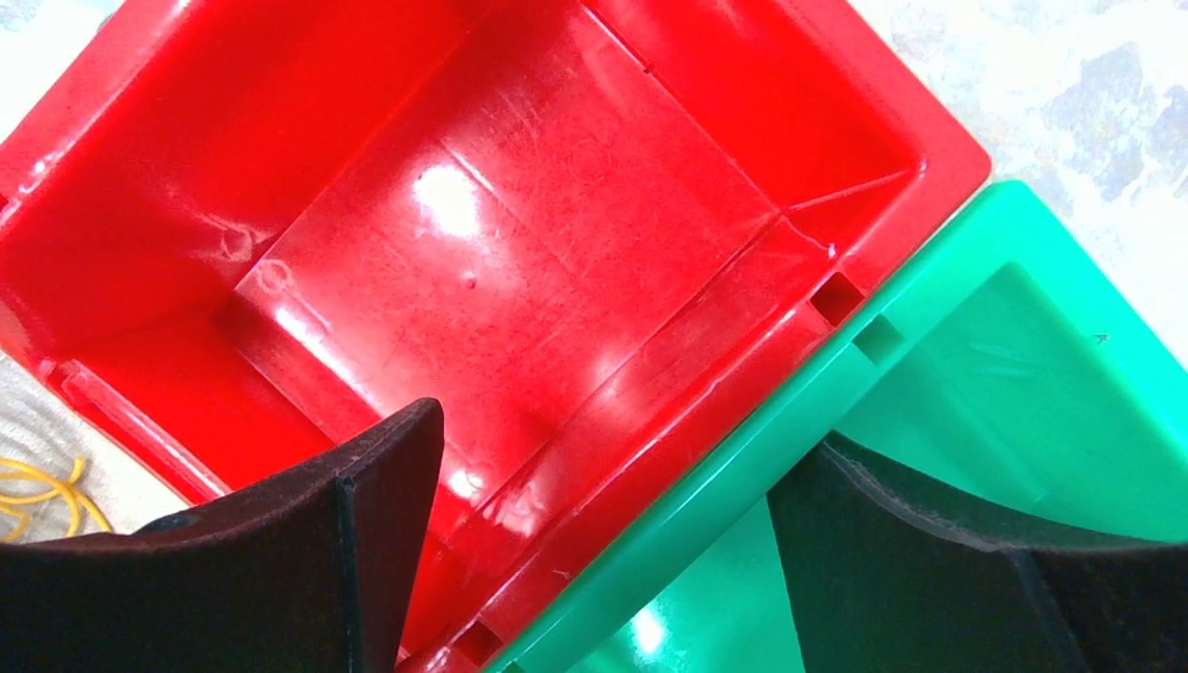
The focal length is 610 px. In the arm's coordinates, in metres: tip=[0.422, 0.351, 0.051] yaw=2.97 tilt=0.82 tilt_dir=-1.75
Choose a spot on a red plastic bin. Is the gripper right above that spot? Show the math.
Red plastic bin: at (531, 209)
Going straight down, the gripper lands at: (598, 390)
Gap right in the image: about -0.019 m
Gap up in the image: about 0.052 m
Image right, in the arm's axes = (cos(yaw), sin(yaw)) = (cos(2.97), sin(2.97)) = (-0.985, 0.171)
Image up, in the arm's axes = (-sin(yaw), cos(yaw)) = (-0.171, -0.985)
Move = gap right * image right + gap up * image up = -0.019 * (-0.985, 0.171) + 0.052 * (-0.171, -0.985) = (0.010, -0.054) m
Goal = tip + move = (0.422, 0.351) + (0.010, -0.054) = (0.432, 0.297) m
Distance to move = sqrt(0.010^2 + (-0.054)^2) = 0.055 m
Lined up (within 0.02 m)? 0.055 >= 0.02, so no
